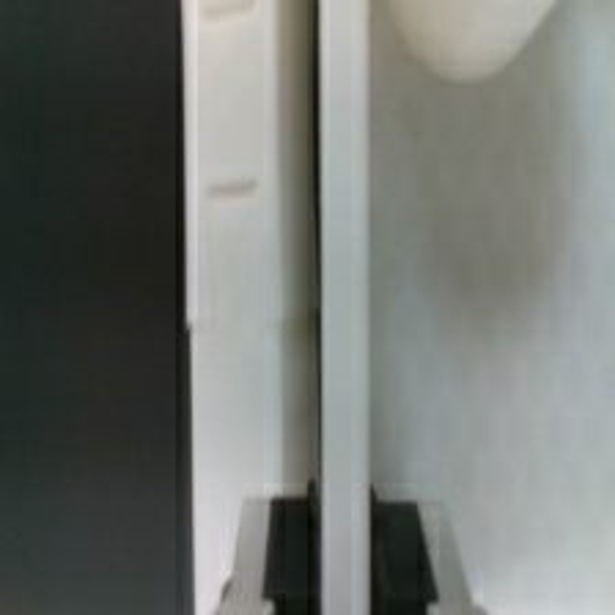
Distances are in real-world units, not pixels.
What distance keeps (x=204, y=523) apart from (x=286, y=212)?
0.042 metres

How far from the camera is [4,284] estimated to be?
0.141m

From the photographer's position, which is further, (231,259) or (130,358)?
(130,358)

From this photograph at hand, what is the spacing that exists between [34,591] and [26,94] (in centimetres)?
8.9

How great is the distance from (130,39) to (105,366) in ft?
0.181

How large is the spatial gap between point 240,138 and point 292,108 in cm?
1.2

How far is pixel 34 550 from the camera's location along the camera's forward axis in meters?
0.139

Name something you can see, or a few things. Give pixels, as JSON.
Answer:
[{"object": "thin rim wall", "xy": [322, 275]}]

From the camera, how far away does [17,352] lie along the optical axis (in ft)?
0.458

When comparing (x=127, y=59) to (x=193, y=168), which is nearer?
(x=193, y=168)

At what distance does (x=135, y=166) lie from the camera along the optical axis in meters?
0.128

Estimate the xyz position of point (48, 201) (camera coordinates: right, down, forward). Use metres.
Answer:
(-0.082, -0.018, 0.136)

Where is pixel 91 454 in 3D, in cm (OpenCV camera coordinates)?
(-6.7, 2.6, 13.3)

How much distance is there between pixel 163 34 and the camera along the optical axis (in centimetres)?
12.5

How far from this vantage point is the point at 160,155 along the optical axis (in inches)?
4.94

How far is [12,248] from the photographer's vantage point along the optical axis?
140 mm

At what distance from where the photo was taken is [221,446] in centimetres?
9.3
